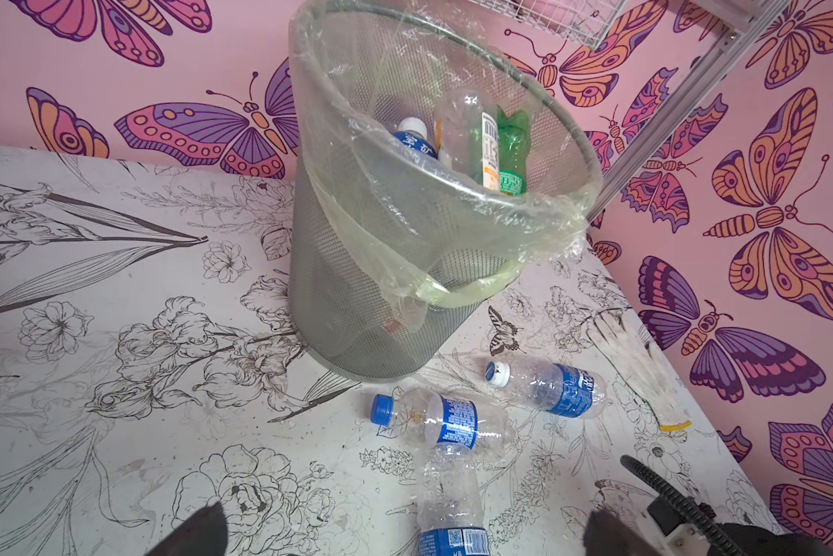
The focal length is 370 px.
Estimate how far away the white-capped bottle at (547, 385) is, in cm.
48.8
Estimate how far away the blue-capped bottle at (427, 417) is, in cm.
42.2
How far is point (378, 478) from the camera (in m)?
0.400
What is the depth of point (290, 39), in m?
0.250
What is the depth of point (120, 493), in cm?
31.5
